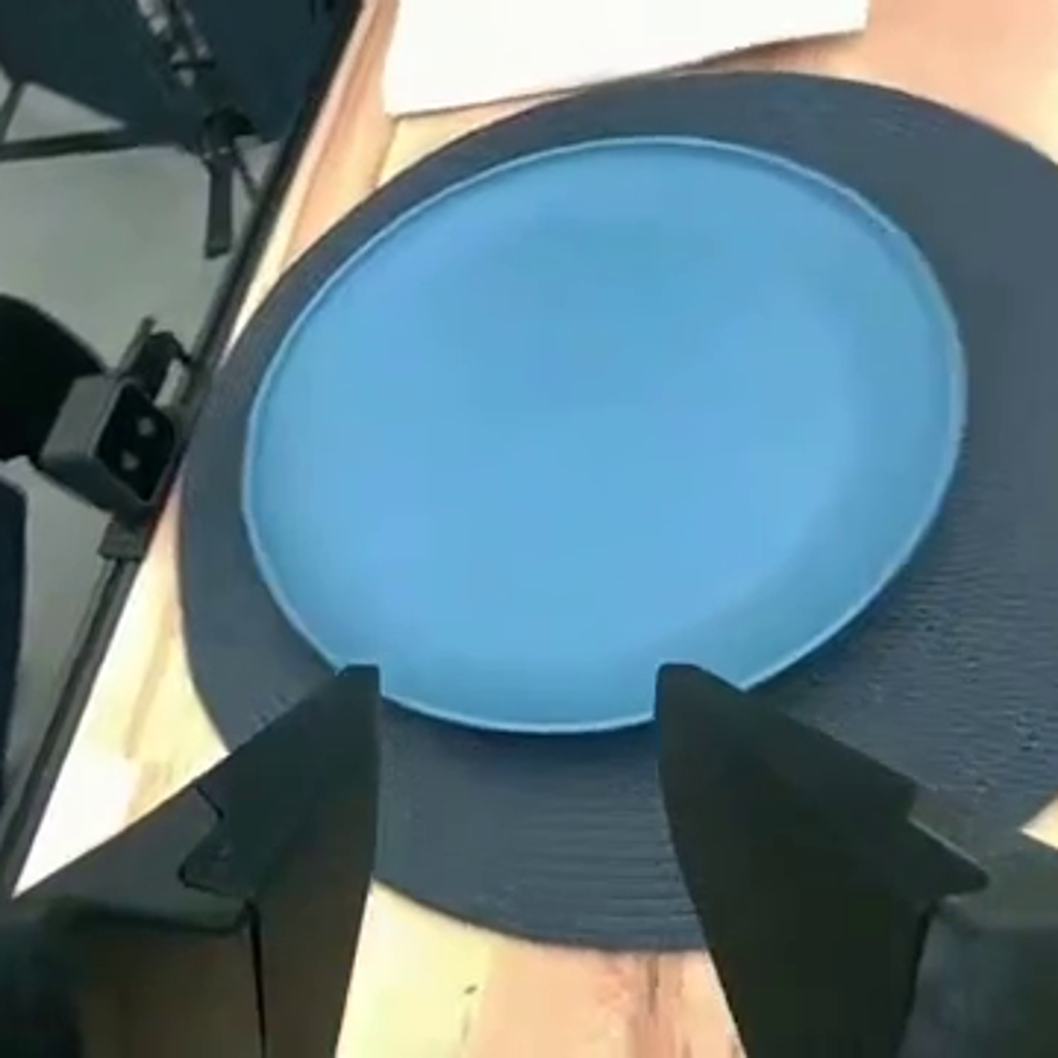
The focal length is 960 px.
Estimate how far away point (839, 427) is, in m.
0.333
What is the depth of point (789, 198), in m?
0.378
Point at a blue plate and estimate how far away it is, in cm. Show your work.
Pixel: (601, 456)
Edge pixels: (257, 550), (946, 315)
Apparent size = √((946 − 257)² + (550 − 315)²) = 728 px
Real size ≈ 26.6 cm
Depth = focal length × real size ÷ apparent size = 960 × 26.6 ÷ 728 = 35.1 cm
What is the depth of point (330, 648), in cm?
34.4
